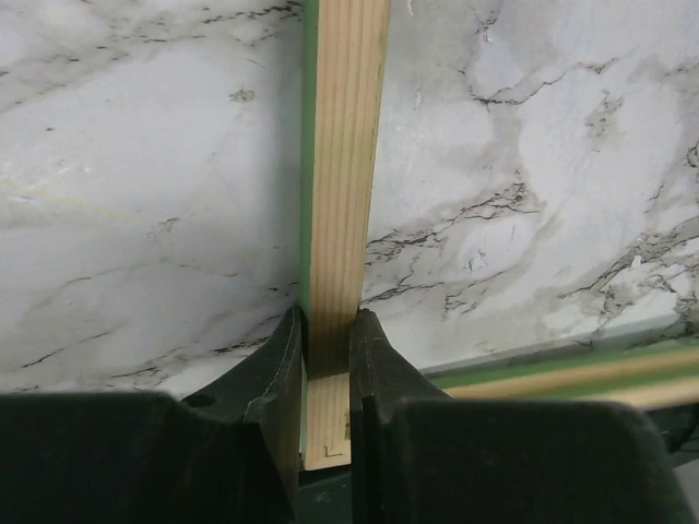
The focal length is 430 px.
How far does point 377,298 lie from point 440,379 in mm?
60

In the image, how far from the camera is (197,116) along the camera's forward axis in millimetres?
110

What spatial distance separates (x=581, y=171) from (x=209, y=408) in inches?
6.20

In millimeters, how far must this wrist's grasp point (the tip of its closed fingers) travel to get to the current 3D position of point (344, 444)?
50

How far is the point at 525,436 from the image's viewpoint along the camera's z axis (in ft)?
0.11

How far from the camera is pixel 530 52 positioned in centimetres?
13.2

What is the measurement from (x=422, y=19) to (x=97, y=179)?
96 millimetres

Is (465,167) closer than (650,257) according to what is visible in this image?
Yes

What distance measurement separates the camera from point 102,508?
0.03 m

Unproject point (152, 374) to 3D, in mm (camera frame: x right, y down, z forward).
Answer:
(-68, 37, 144)

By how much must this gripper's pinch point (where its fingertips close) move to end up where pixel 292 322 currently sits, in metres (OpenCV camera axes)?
(-0.011, -0.002, -0.023)

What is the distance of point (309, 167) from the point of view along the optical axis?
0.11 m

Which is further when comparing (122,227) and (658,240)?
(658,240)

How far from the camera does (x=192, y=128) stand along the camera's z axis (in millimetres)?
111

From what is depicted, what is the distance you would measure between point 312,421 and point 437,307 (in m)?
0.07

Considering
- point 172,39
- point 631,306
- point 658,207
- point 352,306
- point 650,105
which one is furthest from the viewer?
point 631,306

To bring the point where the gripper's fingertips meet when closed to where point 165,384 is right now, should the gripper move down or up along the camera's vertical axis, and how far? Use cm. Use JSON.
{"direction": "down", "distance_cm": 2.2}

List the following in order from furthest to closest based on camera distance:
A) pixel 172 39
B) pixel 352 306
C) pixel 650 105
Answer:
pixel 650 105 → pixel 352 306 → pixel 172 39

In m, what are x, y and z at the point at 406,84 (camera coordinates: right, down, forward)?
(0.016, -0.053, 0.124)

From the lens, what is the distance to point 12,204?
0.11m

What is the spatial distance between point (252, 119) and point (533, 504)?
11.0 cm

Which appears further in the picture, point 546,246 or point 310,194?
point 546,246

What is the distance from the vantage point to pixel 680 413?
29.8 cm

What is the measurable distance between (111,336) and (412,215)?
4.12 inches

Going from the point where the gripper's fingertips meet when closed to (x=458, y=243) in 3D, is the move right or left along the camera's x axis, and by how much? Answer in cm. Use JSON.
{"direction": "right", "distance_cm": 4.6}

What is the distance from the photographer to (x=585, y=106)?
0.488 ft

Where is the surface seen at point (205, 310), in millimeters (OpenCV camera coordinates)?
(-48, 14, 139)
